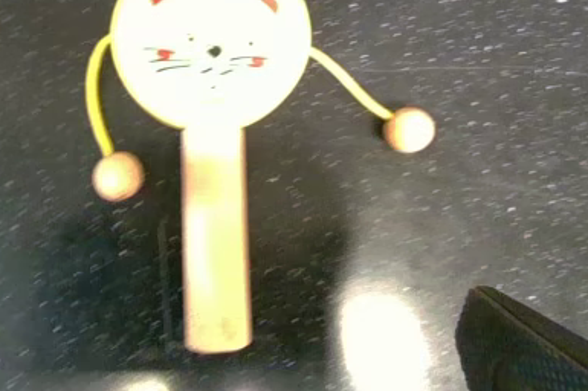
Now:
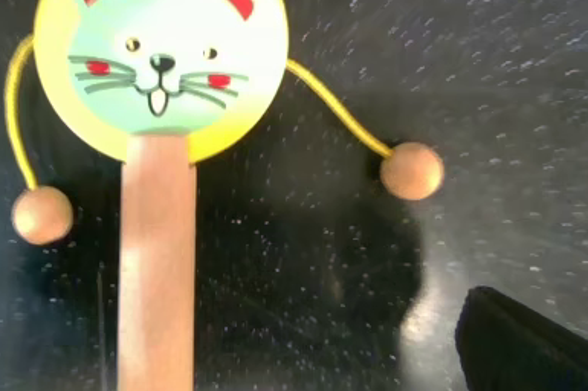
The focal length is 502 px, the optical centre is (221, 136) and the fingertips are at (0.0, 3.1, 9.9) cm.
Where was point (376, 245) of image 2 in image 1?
[384, 194]
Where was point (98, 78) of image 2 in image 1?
[166, 63]
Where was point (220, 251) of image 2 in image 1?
[259, 206]
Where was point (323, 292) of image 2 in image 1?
[344, 236]
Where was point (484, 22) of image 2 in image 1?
[453, 17]
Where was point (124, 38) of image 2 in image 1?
[182, 34]
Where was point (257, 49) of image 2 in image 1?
[286, 38]
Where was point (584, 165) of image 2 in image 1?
[540, 124]
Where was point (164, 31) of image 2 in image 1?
[213, 26]
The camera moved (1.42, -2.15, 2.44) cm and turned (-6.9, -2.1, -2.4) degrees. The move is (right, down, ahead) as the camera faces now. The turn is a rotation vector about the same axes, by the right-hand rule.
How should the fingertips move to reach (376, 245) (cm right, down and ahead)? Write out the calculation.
In image 1: (384, 194)
Lens distortion: small
Corrected for the turn = (384, 194) rotated by (6.9, 2.1, 2.4) degrees = (402, 141)
Shift in y = 141 - 245 = -104 px
Pixels from centre = 141 - 136 = 5 px
Depth = (focal length * move down - pixels from centre * move ahead) / shift = (502 * (-2.15) - 5 * 2.44) / (-104) = (-1079.3 - 12.2) / (-104) = -1091.5 / (-104) = 10.5 cm
Right of the camera = (x - centre x) * depth / focal length = (376 - 221) * 10.5 / 502 = 3.2 cm
Down from the camera = (y - centre y) * depth / focal length = (245 - 136) * 10.5 / 502 = 2.3 cm
From the fingertips = (right, down, depth) - fingertips = (3.2, 2.3, 10.5) - (0.0, 3.1, 9.9) = (3.2, -0.8, 0.6) cm
Would the fingertips close on that exact spot? maybe
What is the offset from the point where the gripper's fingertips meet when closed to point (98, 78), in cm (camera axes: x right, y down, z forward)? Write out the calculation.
In image 1: (166, 63)
Lens distortion: small
Corrected for the turn = (166, 63) rotated by (6.9, 2.1, 2.4) degrees = (188, -2)
Shift in x = 188 - 98 = 90 px
Pixels from centre = 188 - 221 = -33 px
Depth = (focal length * move right - pixels from centre * move ahead) / shift = (502 * 1.42 - (-33) * 2.44) / 90 = (712.84 - (-80.52)) / 90 = 793.36 / 90 = 8.8 cm
Right of the camera = (x - centre x) * depth / focal length = (98 - 221) * 8.8 / 502 = -2.2 cm
Down from the camera = (y - centre y) * depth / focal length = (78 - 136) * 8.8 / 502 = -1.0 cm
From the fingertips = (right, down, depth) - fingertips = (-2.2, -1.0, 8.8) - (0.0, 3.1, 9.9) = (-2.2, -4.1, -1.1) cm
Would the fingertips close on that exact spot? no
